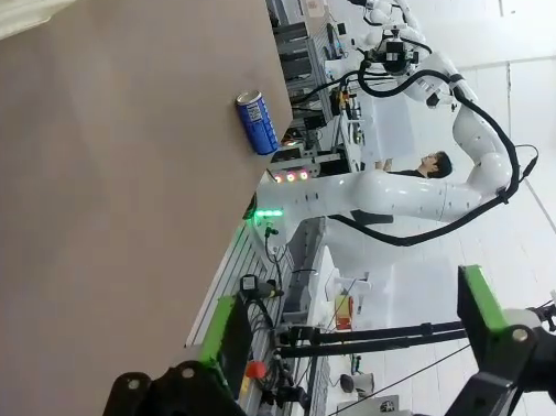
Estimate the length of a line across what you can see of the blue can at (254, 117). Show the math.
Real size ≈ 13.8 cm
Edges: (245, 91), (268, 153)
Size in the image = sqrt((268 - 245)^2 + (153 - 91)^2) = 66 px
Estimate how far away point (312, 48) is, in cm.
225.5
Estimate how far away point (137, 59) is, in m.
0.453
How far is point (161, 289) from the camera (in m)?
0.443
